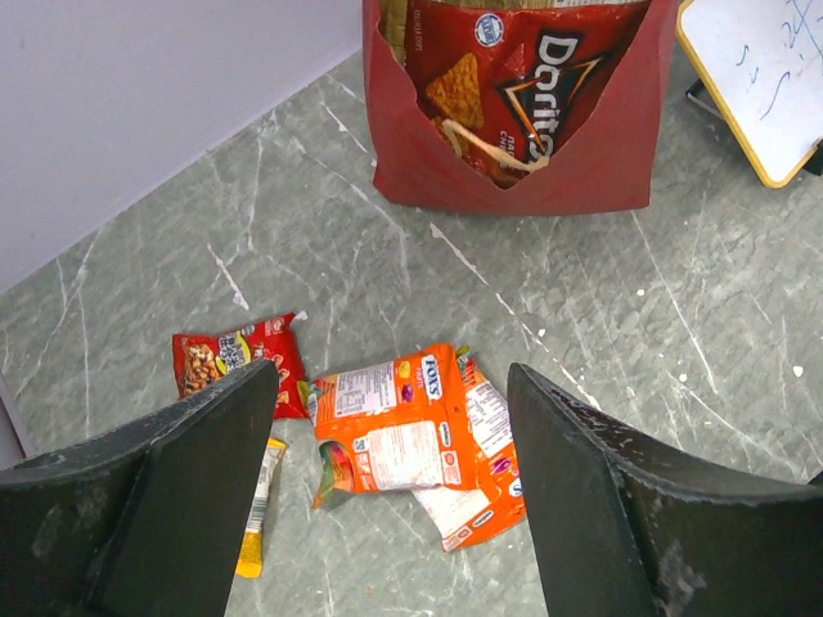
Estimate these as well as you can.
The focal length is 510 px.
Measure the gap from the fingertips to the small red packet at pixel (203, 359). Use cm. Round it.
Approximately 43 centimeters.
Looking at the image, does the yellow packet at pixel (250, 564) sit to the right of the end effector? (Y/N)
N
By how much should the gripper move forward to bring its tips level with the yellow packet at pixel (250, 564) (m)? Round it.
0.04 meters from the fingertips.
